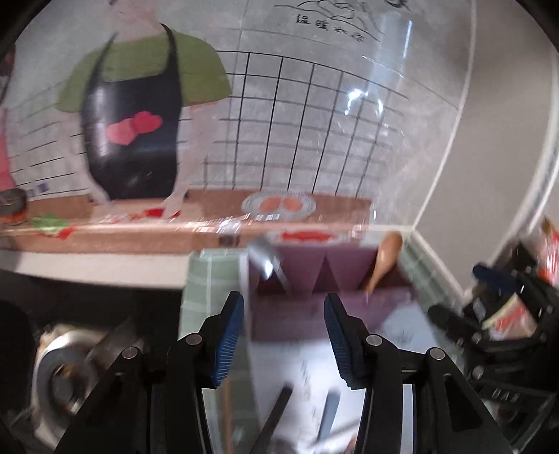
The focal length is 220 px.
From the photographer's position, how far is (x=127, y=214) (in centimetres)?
29.8

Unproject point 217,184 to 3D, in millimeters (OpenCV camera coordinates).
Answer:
(-89, -62, 306)

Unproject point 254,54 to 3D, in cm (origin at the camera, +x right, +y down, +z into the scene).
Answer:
(-3.1, -21.0, 20.7)

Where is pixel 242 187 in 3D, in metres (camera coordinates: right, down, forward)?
(-0.054, -0.058, 0.317)

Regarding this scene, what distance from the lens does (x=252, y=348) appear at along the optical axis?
0.242m

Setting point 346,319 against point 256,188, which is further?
point 256,188

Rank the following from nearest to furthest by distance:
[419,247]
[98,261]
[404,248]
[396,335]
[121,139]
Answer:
1. [121,139]
2. [396,335]
3. [98,261]
4. [419,247]
5. [404,248]

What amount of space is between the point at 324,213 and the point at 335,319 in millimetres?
293

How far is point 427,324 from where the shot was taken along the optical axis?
0.961ft

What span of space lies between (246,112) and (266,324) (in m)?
0.251

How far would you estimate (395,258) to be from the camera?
263 millimetres

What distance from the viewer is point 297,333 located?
0.234 meters

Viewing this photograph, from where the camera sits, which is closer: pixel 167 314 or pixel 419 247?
pixel 167 314

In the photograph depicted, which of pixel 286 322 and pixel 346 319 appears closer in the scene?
pixel 346 319

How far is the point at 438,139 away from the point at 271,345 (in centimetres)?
44.4

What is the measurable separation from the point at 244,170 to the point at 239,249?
0.135m

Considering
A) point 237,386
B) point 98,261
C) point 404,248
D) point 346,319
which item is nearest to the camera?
point 346,319

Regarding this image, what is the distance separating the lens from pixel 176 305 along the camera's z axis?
0.875 feet

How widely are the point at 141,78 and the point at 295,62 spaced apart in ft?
0.635

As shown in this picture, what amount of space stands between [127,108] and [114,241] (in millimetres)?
221

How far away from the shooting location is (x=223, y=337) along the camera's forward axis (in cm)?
7.7

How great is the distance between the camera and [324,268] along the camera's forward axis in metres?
0.271

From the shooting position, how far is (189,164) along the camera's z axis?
0.279 m
